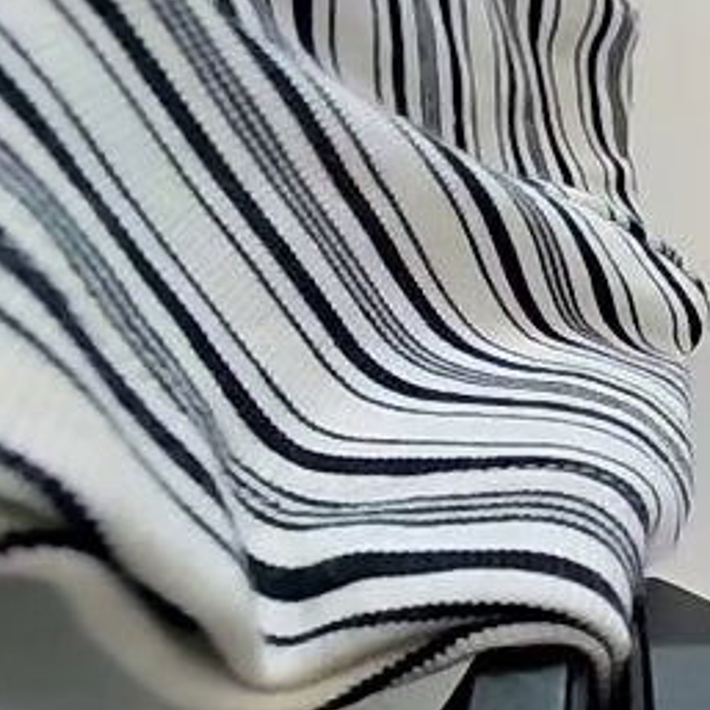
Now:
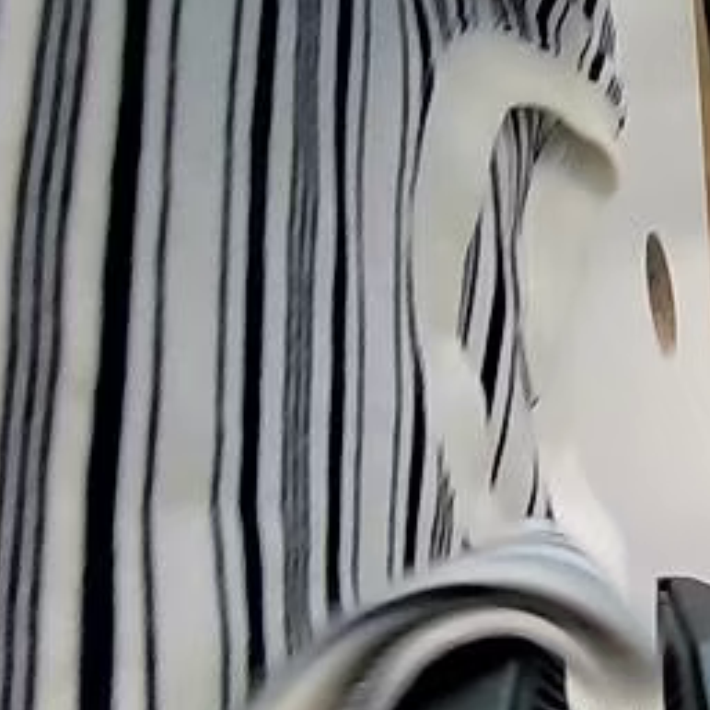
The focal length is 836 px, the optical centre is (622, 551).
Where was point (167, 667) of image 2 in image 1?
out of view
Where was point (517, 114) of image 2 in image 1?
out of view
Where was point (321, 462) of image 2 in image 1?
out of view
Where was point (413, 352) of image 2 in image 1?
out of view
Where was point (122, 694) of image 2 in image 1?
out of view
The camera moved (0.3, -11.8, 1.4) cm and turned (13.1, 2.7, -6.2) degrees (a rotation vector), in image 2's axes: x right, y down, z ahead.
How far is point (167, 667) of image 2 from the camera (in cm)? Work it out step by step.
Same point in image 1: out of view, so can't triangulate
Depth by eye ≈ 8.9 cm
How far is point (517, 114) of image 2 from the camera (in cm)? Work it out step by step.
Same point in image 1: out of view, so can't triangulate
Depth by eye ≈ 17.7 cm
